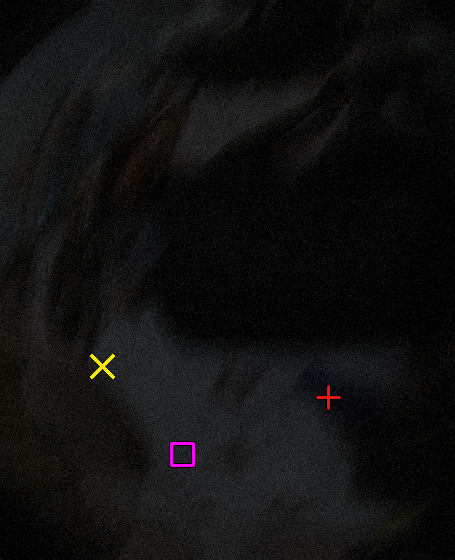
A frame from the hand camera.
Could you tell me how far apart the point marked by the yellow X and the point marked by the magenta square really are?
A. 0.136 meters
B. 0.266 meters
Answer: A
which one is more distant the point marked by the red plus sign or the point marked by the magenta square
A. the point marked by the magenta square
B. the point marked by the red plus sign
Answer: A
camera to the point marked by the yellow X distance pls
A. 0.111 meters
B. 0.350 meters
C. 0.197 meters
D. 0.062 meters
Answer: C
